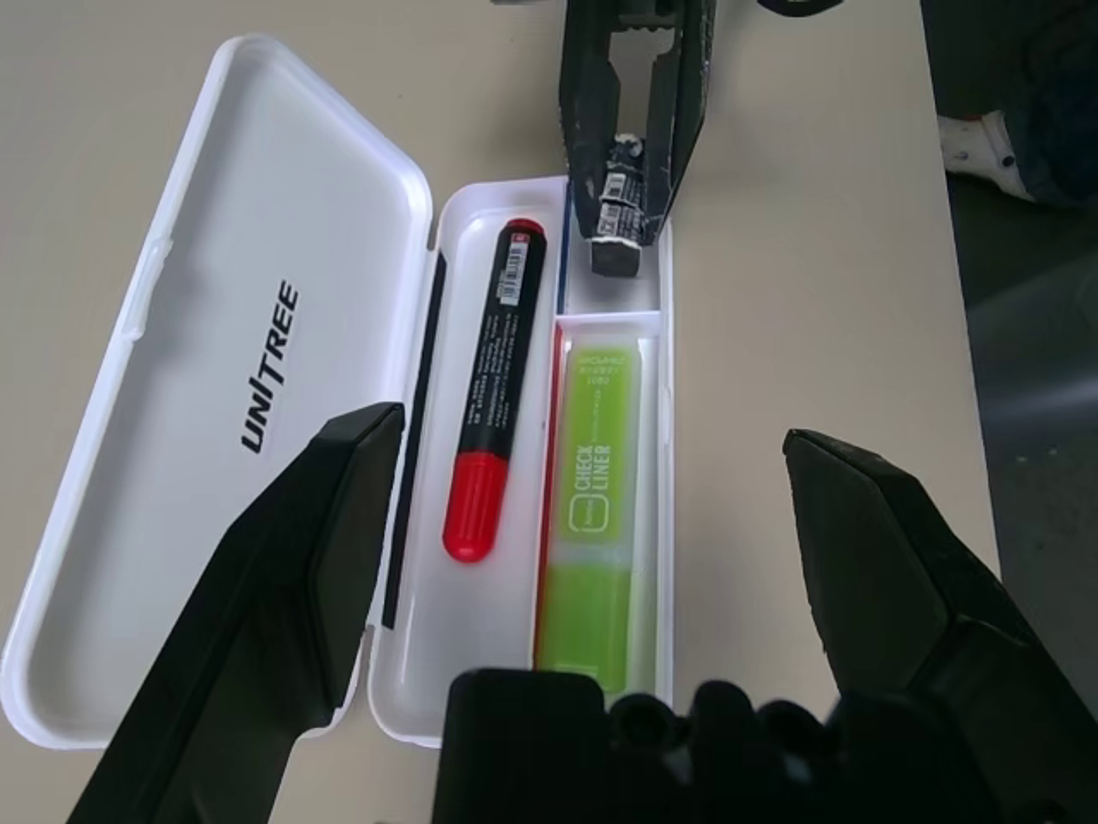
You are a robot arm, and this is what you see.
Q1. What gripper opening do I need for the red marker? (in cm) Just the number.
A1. 1.6

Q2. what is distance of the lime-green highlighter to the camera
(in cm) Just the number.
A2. 20.0

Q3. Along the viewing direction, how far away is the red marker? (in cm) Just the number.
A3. 21.5

